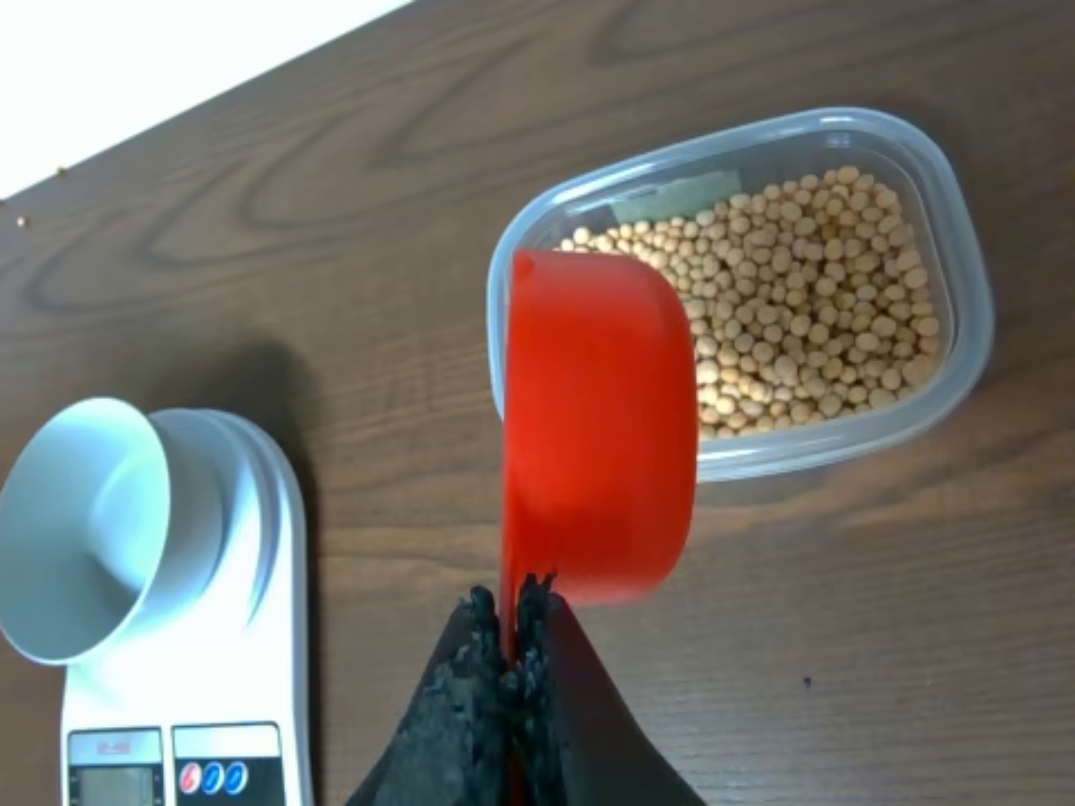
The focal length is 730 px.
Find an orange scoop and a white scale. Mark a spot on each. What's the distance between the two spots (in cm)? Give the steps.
Orange scoop: pixel (599, 482), depth ≈ 10.1 cm
White scale: pixel (187, 704), depth ≈ 35.1 cm
Offset in the image plane ≈ 21.3 cm
Depth offset = 35.1 − 10.1 = 25.0 cm
Distance = √(offset in the image plane² + depth offset²) = √(21.3² + 25.0²) = 32.8 cm
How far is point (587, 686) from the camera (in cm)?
6.9
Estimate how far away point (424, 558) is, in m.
0.344
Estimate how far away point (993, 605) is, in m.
0.248
